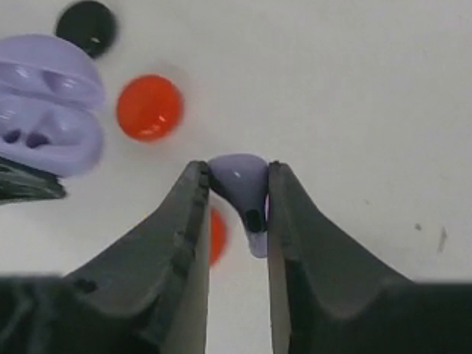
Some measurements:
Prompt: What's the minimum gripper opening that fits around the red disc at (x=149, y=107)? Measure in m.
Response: 0.049 meters.

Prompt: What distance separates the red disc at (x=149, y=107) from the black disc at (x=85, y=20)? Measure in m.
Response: 0.092 meters.

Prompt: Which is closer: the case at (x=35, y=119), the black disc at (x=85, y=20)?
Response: The case.

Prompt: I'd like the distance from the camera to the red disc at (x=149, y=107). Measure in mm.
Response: 418 millimeters.

